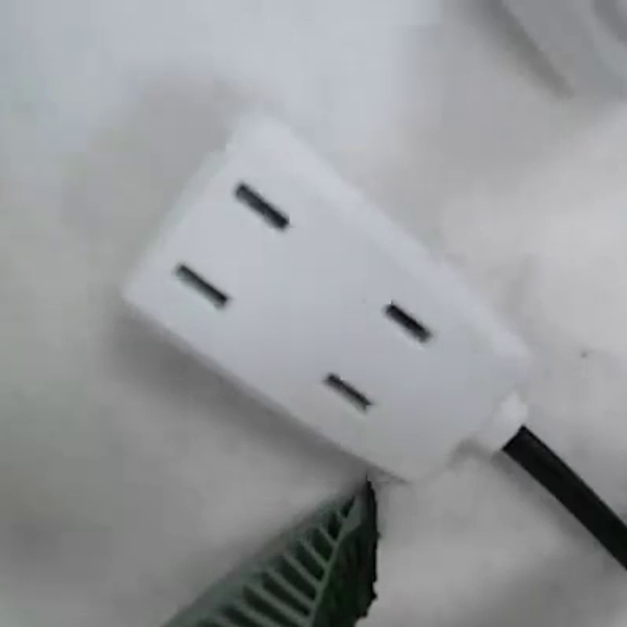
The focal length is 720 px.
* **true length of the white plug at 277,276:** 0.045 metres.
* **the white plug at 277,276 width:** 0.026 metres.
